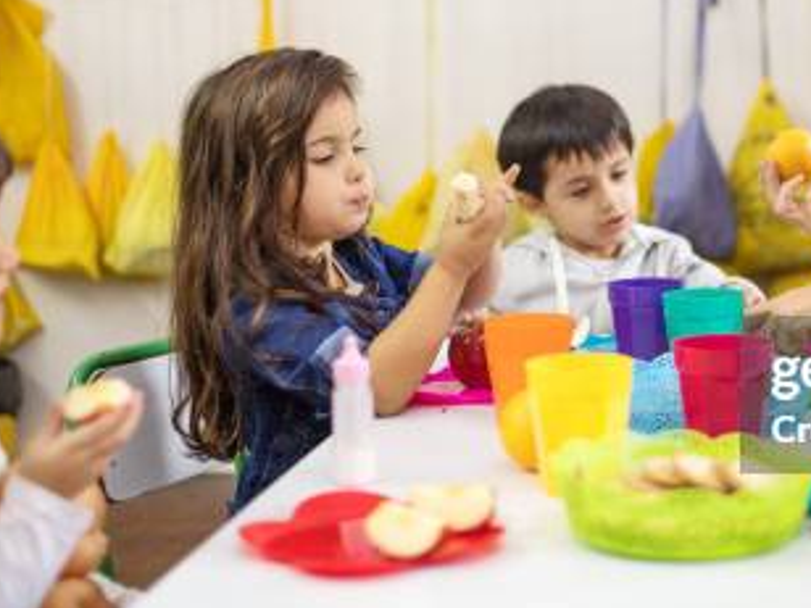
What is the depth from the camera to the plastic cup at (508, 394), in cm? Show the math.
Opposite edges: (529, 312), (529, 471)
Real size parallel to the image plane: about 15.8 cm
Size in the image = 471 - 312 = 159 px
Focal length: about 1500 px
Depth = focal length * real size / size in the image = 1500 * 15.8 / 159 = 149.1 cm
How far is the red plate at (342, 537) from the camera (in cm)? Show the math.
Opposite edges: (239, 532), (504, 532)
Real size parallel to the image plane: about 19.4 cm
Size in the image = 504 - 239 = 265 px
Depth = focal length * real size / size in the image = 1500 * 19.4 / 265 = 109.8 cm
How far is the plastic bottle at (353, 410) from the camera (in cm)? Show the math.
Opposite edges: (349, 335), (355, 486)
Real size parallel to the image plane: about 13.3 cm
Size in the image = sqrt((355 - 349)^2 + (486 - 335)^2) = 151 px
Depth = focal length * real size / size in the image = 1500 * 13.3 / 151 = 132.1 cm
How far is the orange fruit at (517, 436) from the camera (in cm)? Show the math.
Opposite edges: (517, 392), (528, 471)
Real size parallel to the image plane: about 7.2 cm
Size in the image = sqrt((528 - 517)^2 + (471 - 392)^2) = 80 px
Depth = focal length * real size / size in the image = 1500 * 7.2 / 80 = 135.0 cm
